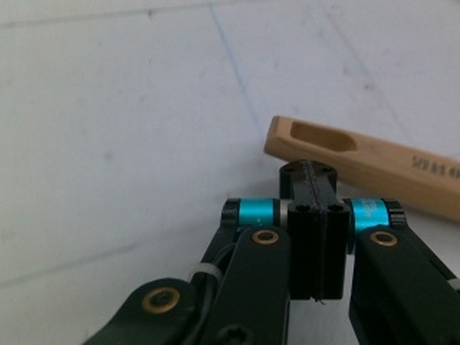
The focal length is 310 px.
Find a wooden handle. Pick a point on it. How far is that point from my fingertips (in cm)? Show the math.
Where the fingertips would meet: at (301, 193), depth: about 11.4 cm
Wooden handle: at (453, 190), depth: about 10.8 cm
Forward = object depth - fingertip depth = 10.8 - 11.4 = -0.6 cm
Right of the fingertips: about 5.2 cm
Down from the fingertips: about -0.1 cm
Distance = sqrt(forward^2 + right^2 + down^2) = sqrt((-0.6)^2 + 5.2^2 + (-0.1)^2) = 5.2 cm
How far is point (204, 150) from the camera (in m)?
0.129
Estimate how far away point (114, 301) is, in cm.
9.7
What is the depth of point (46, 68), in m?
0.142
